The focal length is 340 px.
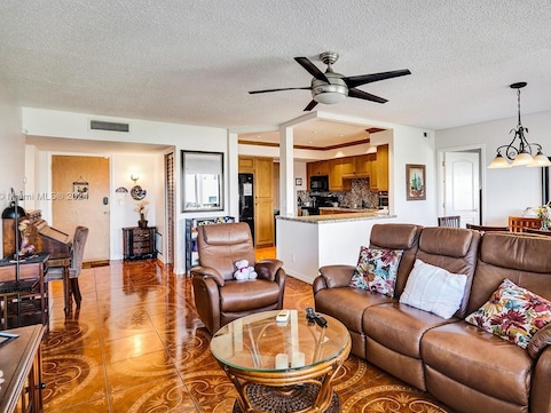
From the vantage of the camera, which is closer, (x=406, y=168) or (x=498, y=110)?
(x=498, y=110)

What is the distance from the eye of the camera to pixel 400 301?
2596mm

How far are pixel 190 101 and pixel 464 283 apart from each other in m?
3.56

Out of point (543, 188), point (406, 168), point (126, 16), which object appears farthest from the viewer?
point (406, 168)

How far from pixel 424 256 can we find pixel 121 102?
153 inches

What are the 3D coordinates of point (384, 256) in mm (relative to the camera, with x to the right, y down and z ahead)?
(984, 449, 2964)

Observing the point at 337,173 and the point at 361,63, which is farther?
the point at 337,173

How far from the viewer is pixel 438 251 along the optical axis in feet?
8.88

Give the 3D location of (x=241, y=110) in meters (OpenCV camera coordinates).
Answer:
(-0.45, -1.32, 4.64)

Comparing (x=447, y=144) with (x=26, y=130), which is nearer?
(x=26, y=130)

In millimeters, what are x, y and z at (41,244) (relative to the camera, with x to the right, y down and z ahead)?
(-2495, 400, 3940)

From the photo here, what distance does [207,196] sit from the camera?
5897mm

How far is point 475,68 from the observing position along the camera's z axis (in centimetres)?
300

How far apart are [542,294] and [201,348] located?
104 inches

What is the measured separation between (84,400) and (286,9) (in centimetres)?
284

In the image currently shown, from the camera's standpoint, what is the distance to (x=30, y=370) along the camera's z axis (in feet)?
5.66

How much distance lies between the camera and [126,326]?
142 inches

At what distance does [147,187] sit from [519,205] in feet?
22.7

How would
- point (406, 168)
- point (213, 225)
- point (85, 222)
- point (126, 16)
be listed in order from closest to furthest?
point (126, 16) < point (213, 225) < point (406, 168) < point (85, 222)

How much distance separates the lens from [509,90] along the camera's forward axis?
3.66 m

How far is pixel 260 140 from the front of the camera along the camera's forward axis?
7354mm

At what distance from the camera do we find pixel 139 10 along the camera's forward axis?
2.20 meters

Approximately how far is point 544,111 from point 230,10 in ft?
15.9
